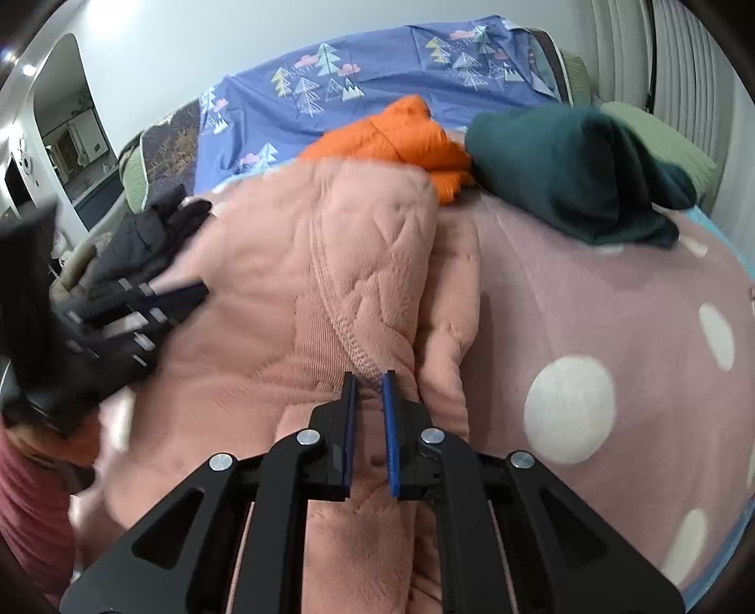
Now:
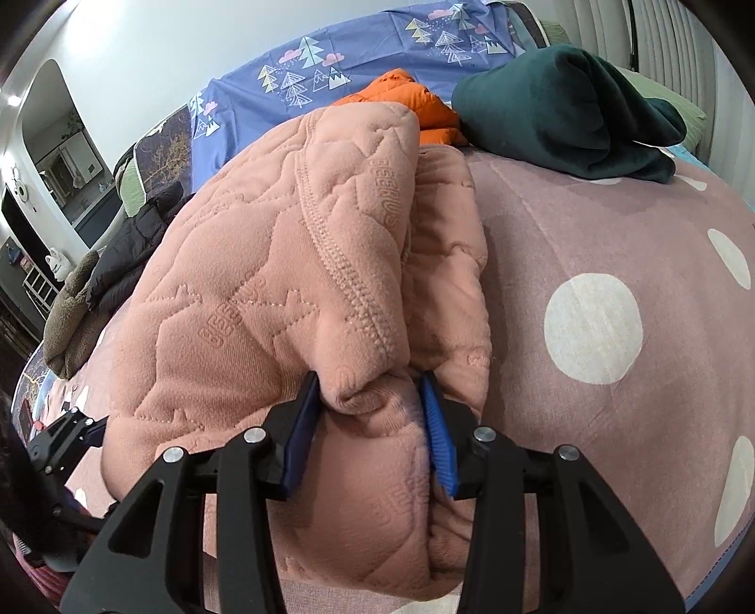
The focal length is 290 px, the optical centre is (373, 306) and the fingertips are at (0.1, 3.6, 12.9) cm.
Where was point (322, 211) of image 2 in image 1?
[347, 312]
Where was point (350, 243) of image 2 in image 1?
[379, 356]
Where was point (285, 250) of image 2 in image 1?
[312, 347]
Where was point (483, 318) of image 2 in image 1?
[461, 402]
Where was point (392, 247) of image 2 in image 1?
[411, 355]
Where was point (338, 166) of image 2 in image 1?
[360, 256]
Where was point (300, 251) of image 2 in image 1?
[330, 351]
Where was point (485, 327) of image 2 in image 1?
[463, 411]
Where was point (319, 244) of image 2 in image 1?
[348, 349]
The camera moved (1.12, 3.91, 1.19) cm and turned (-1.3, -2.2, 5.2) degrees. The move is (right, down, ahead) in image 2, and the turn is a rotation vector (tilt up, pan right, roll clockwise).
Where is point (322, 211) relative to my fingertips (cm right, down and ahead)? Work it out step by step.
Match in image 1: (347, 312)
Lens distortion: small
Without the rotation = (347, 312) rotated by (1.3, 2.2, -5.2) degrees = (359, 307)
Shift in y = 307 - 211 = 96 px
Pixels from centre = 307 - 306 = 1 px
Depth = (focal length * move down - pixels from centre * move ahead) / shift = (290 * 3.91 - 1 * 1.19) / 96 = (1133.9 - 1.19) / 96 = 1132.71 / 96 = 11.8 cm
Right of the camera ~ -2.2 cm
Down from the camera ~ -4.0 cm
Offset = (right, down, depth) - fingertips = (-2.2, -4.0, 11.8) - (0.1, 3.6, 12.9) = (-2.3, -7.6, -1.1) cm
Would closing now pinch that exact spot? no
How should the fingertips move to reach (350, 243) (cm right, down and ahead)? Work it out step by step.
Match in image 1: (379, 356)
Lens distortion: small
Without the rotation = (379, 356) rotated by (1.3, 2.2, -5.2) degrees = (394, 348)
Shift in y = 348 - 243 = 105 px
Pixels from centre = 348 - 306 = 42 px
Depth = (focal length * move down - pixels from centre * move ahead) / shift = (290 * 3.91 - 42 * 1.19) / 105 = (1133.9 - 49.98) / 105 = 1083.92 / 105 = 10.3 cm
Right of the camera = (x - centre x) * depth / focal length = (350 - 373) * 10.3 / 290 = -0.8 cm
Down from the camera = (y - centre y) * depth / focal length = (243 - 306) * 10.3 / 290 = -2.2 cm
Offset = (right, down, depth) - fingertips = (-0.8, -2.2, 10.3) - (0.1, 3.6, 12.9) = (-0.9, -5.8, -2.6) cm
Would closing now pinch that exact spot? no
